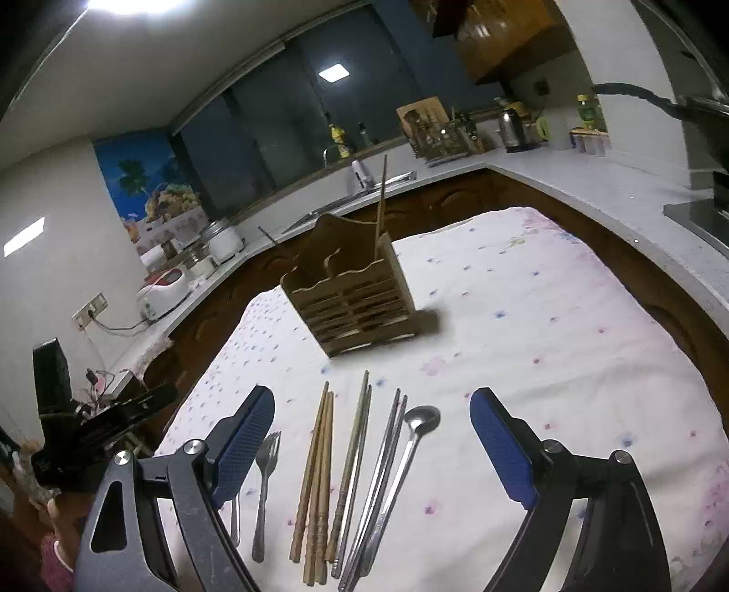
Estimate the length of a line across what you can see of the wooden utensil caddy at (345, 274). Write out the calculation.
Actual span ≈ 19.8 cm
Edges: (323, 214), (371, 344)
Span in pixels = sqrt((371 - 323)^2 + (344 - 214)^2) = 139 px
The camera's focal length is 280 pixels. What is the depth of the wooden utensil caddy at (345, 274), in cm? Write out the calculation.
Distance from the camera = focal length * actual span / span in pixels = 280 * 19.8 / 139 = 39.9 cm
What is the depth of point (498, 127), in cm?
139.0
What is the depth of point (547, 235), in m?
0.44
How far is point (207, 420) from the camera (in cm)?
40.6
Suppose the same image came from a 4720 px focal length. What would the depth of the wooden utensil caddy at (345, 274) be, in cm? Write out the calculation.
Distance from the camera = focal length * actual span / span in pixels = 4720 * 19.8 / 139 = 672.3 cm
